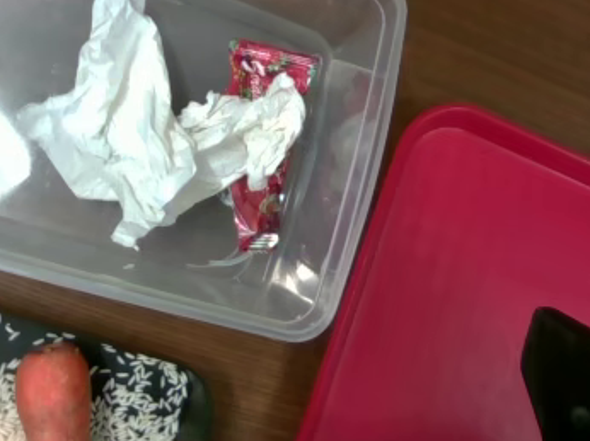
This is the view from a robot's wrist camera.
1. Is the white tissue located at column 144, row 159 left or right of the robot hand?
left
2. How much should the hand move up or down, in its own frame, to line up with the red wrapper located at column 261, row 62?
1.4 in down
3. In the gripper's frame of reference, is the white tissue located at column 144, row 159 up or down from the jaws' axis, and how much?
2.8 in down
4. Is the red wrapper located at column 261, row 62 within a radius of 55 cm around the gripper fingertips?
yep
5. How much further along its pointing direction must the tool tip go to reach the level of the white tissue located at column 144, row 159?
7.8 in
